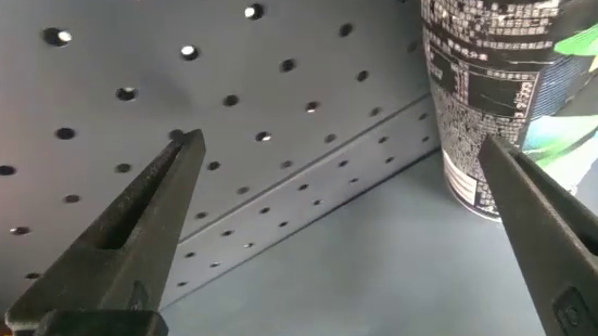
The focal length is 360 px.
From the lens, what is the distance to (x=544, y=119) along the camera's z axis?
4.28 inches

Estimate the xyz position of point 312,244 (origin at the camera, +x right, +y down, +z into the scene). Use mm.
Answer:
(9, 48, 225)

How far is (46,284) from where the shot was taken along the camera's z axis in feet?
0.235

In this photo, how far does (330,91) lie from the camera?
0.504 ft

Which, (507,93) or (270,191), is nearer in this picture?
(507,93)

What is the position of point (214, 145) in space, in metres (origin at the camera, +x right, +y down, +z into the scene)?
(-0.036, -0.010, 0.153)

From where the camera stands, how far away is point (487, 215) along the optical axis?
184 millimetres

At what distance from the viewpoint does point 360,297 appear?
19.9 cm

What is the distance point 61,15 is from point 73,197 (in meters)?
0.077

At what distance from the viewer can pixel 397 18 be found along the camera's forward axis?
137 millimetres

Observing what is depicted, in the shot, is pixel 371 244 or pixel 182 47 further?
pixel 371 244

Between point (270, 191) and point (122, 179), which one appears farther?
point (270, 191)

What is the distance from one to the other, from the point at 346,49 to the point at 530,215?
88mm

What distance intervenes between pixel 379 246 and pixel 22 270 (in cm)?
18.0

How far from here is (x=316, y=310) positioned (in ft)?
0.672

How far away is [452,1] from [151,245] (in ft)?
0.323

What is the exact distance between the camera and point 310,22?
0.125 m

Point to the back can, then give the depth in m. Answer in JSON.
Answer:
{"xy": [509, 75], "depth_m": 0.097}
